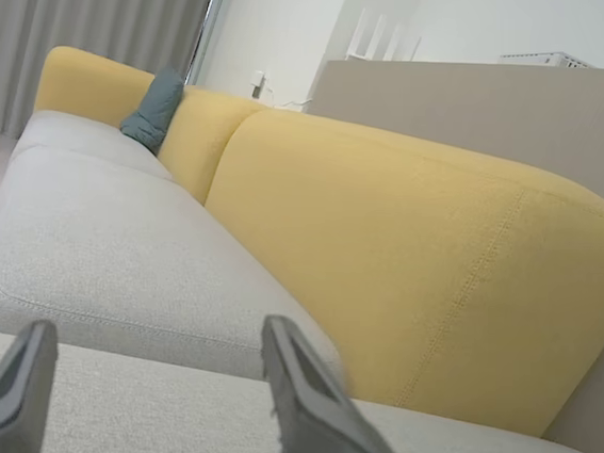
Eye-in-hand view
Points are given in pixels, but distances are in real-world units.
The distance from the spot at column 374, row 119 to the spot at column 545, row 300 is 94.8 cm.
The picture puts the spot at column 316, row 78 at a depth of 199.9 cm.
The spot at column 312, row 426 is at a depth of 7.8 cm.
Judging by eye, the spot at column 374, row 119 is 164.1 cm from the camera.
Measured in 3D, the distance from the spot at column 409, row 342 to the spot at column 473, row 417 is 14.9 cm.
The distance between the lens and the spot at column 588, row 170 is 103.5 cm.
